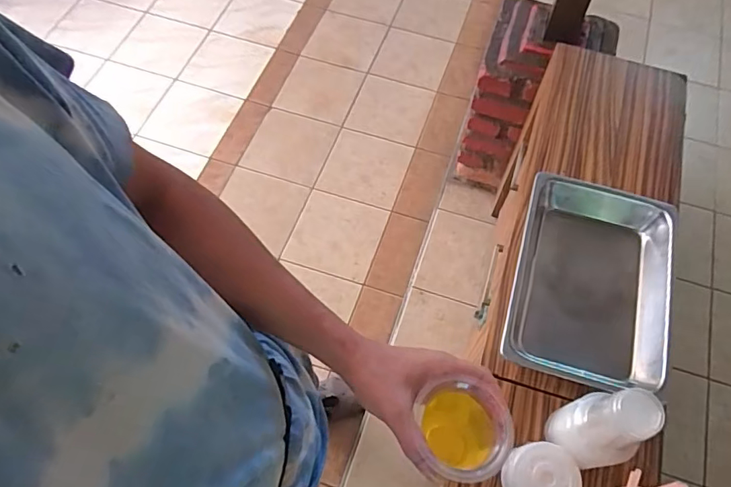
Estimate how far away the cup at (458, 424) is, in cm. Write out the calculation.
Endpoints: (463, 376), (463, 483)
True size ≈ 9.9 cm
Size in pixels = 483 - 376 = 107 px
Focal length ≈ 490 px
Distance from the camera = focal length * true size / size in pixels = 490 * 9.9 / 107 = 45.3 cm
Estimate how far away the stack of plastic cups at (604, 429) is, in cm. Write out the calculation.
Endpoints: (544, 437), (665, 420)
True size ≈ 16.0 cm
Size in pixels = sqrt((665 - 544)^2 + (437 - 420)^2) = 122 px
Distance from the camera = focal length * true size / size in pixels = 490 * 16.0 / 122 = 64.3 cm
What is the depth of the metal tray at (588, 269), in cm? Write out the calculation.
Endpoints: (617, 190), (576, 383)
True size ≈ 33.2 cm
Size in pixels = sqrt((617 - 576)^2 + (383 - 190)^2) = 197 px
Distance from the camera = focal length * true size / size in pixels = 490 * 33.2 / 197 = 82.6 cm
